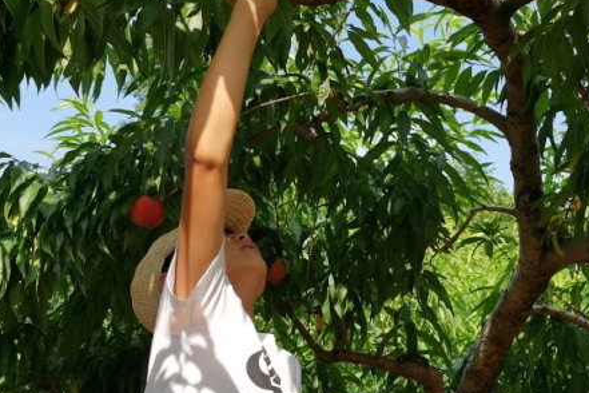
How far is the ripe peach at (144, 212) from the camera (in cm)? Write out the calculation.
Endpoints: (128, 212), (164, 212)
True size ≈ 10.6 cm
Size in the image = 164 - 128 = 36 px
Focal length ≈ 980 px
Depth = focal length · true size / size in the image = 980 · 10.6 / 36 = 288.6 cm
